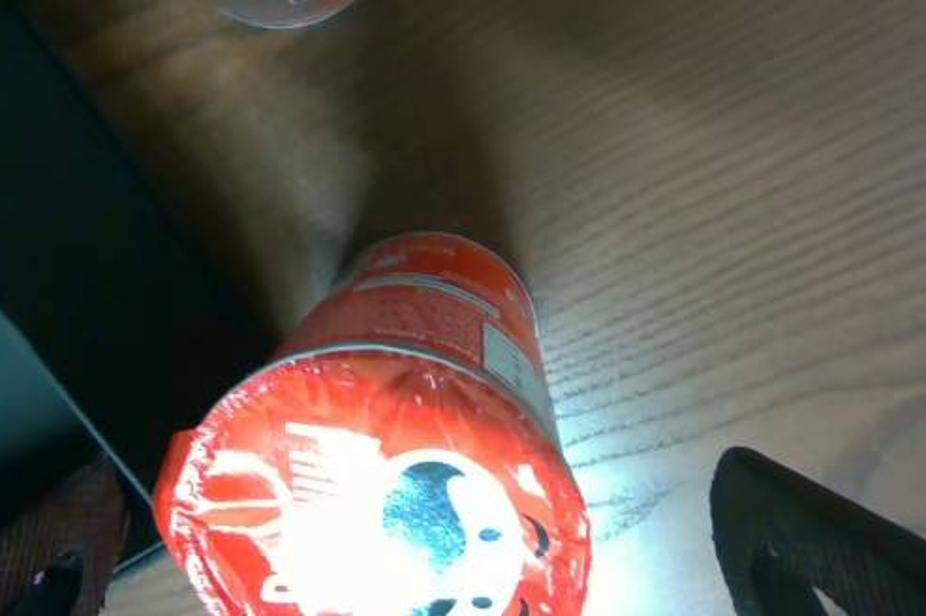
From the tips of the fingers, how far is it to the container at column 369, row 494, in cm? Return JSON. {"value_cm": 0.8}
